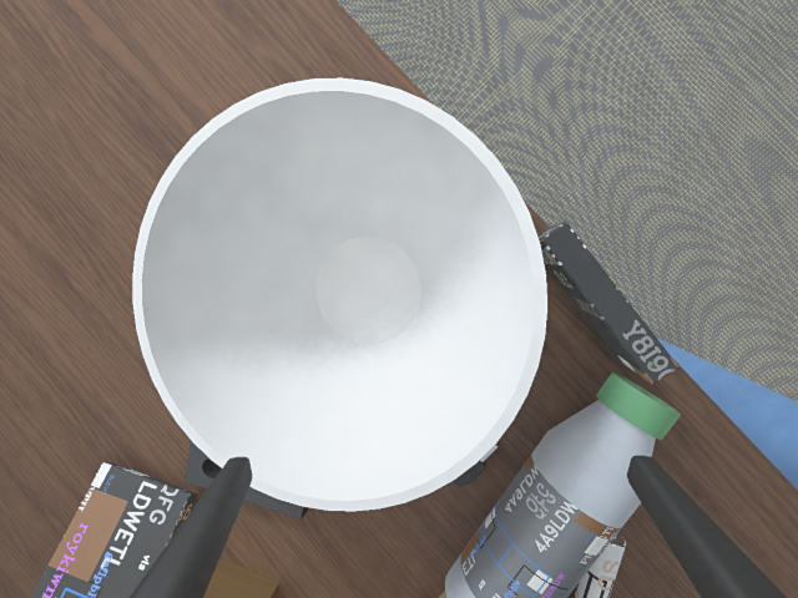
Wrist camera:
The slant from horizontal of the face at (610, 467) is 22 deg.
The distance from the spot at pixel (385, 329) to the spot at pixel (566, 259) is 0.10 m.
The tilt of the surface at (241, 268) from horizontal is 51 deg.
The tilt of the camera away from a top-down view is 12 deg.
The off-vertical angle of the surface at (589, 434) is 37 deg.
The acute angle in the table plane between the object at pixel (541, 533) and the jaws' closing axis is 59 deg.
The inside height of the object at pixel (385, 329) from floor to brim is 0.07 m.
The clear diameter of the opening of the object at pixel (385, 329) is 0.15 m.
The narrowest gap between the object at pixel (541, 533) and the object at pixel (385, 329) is 0.04 m.
